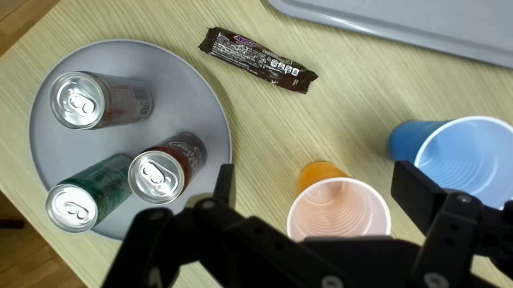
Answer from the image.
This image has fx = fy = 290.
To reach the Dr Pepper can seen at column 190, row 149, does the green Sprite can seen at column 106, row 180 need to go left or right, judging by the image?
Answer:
Right
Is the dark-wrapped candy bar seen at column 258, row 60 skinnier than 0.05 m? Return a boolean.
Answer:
True
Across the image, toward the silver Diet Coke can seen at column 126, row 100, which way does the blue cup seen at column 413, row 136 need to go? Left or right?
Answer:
Left
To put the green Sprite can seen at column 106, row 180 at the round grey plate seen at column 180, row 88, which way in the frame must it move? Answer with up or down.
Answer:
Up
